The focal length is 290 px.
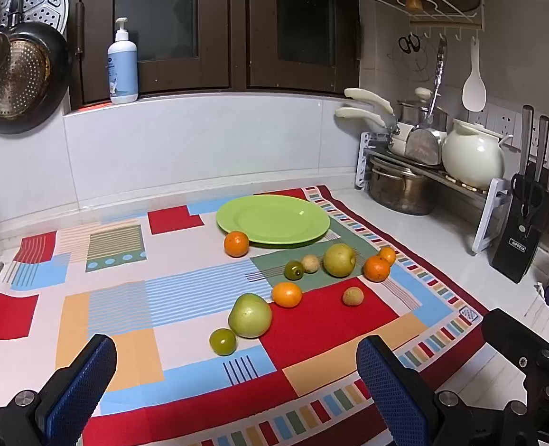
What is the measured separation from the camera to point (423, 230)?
2.002ft

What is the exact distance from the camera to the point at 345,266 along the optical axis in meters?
0.411

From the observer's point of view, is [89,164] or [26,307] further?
[89,164]

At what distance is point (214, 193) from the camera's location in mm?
641

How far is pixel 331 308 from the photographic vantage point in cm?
36.8

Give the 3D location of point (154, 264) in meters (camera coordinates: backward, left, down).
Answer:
(-0.431, 0.190, 0.063)

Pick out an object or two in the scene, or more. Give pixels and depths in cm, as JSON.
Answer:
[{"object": "patterned cloth", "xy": [126, 307], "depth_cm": 33.6}, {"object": "small green fruit", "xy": [223, 341], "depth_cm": 27.8}, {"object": "orange", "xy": [236, 244], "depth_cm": 45.1}, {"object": "green plate", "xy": [273, 220], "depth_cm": 58.7}, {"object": "yellow pear", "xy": [339, 259], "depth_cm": 41.1}, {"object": "big green apple", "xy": [250, 315], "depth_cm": 29.4}]

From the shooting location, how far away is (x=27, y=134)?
401 mm

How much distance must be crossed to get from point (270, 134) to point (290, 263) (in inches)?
14.28

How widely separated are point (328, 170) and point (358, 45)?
0.405 meters

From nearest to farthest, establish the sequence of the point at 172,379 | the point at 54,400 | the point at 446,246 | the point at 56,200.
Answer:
the point at 54,400, the point at 172,379, the point at 56,200, the point at 446,246

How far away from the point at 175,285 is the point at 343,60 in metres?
0.749

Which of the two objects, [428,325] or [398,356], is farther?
[428,325]

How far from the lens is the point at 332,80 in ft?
2.463

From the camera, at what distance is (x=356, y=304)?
14.34 inches

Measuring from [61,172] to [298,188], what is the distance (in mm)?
550

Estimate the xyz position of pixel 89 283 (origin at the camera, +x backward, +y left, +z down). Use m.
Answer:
(-0.372, 0.279, 0.087)

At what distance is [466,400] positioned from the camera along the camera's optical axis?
228mm
